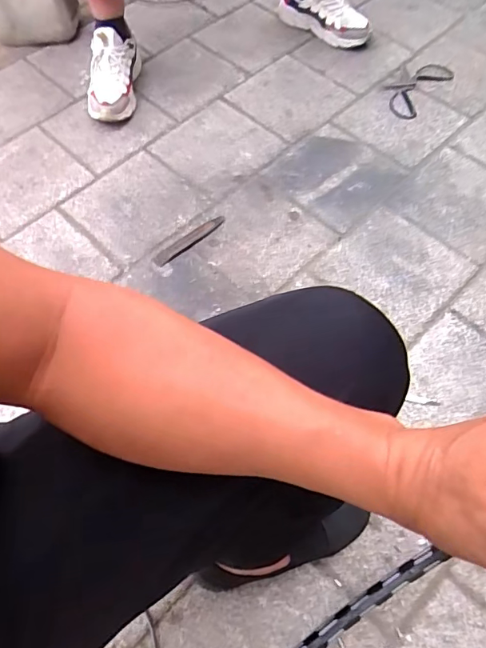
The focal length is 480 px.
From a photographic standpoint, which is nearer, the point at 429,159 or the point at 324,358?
the point at 324,358

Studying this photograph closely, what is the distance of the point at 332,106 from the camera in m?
1.149

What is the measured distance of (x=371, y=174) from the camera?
1.055 m

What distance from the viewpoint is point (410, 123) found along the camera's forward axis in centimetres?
111.6

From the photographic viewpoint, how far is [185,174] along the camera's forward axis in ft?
3.454

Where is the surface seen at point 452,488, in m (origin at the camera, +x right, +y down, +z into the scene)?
(0.101, 0.079, 0.228)

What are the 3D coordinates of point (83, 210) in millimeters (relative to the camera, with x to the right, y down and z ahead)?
(-337, -239, 1006)

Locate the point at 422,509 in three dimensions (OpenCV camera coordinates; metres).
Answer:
(0.091, 0.093, 0.240)

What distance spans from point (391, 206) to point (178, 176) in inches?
18.25

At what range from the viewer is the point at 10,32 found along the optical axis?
131.0 centimetres

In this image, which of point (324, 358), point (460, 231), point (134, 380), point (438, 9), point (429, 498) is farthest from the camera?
point (438, 9)

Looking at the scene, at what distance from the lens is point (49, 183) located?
1.041 m

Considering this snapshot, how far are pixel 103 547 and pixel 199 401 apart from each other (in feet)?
0.510

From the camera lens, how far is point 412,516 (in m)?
0.246

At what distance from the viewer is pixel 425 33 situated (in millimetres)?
1297

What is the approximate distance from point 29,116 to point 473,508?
1.287 meters

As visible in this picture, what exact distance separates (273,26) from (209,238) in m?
0.720

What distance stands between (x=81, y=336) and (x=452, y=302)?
794mm

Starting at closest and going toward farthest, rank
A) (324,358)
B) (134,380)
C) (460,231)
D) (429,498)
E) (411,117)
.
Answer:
(429,498) < (134,380) < (324,358) < (460,231) < (411,117)

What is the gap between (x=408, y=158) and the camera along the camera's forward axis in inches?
42.20

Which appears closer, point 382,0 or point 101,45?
point 101,45

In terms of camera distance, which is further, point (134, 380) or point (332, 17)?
point (332, 17)

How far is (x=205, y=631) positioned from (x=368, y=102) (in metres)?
1.142
